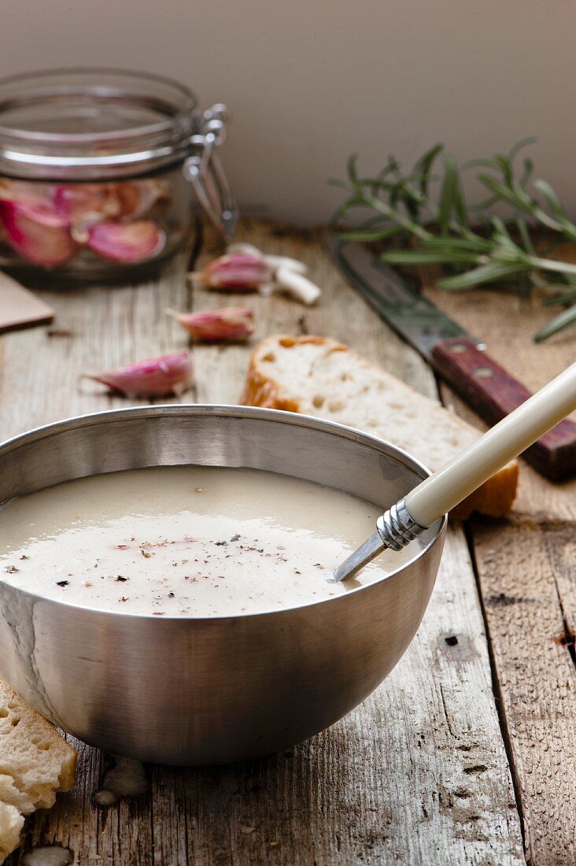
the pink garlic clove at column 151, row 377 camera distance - 0.608 m
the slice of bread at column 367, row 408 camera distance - 0.582 m
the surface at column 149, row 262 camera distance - 0.708 m
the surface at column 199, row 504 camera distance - 0.453 m
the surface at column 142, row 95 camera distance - 0.743 m
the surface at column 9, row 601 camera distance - 0.390 m
